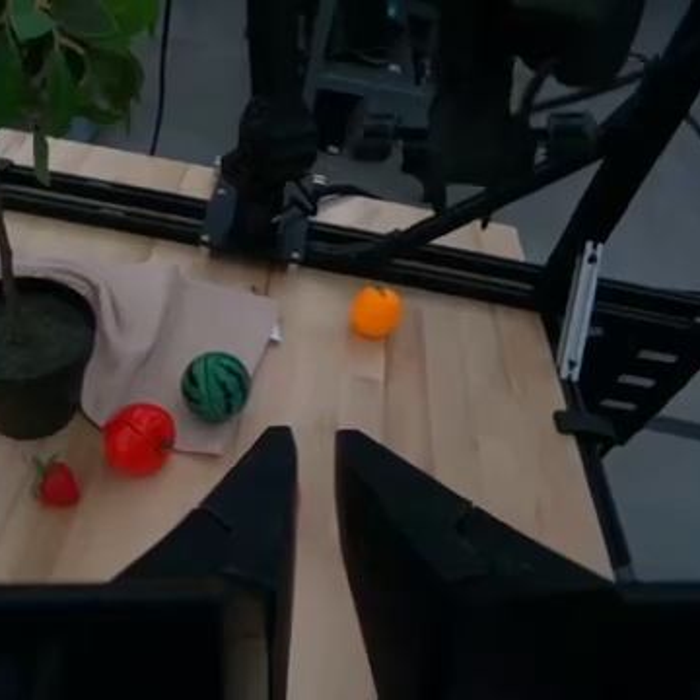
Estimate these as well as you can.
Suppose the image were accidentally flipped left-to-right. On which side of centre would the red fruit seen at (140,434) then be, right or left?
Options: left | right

right

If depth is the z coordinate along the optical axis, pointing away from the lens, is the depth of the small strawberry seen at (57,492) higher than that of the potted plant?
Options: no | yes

yes

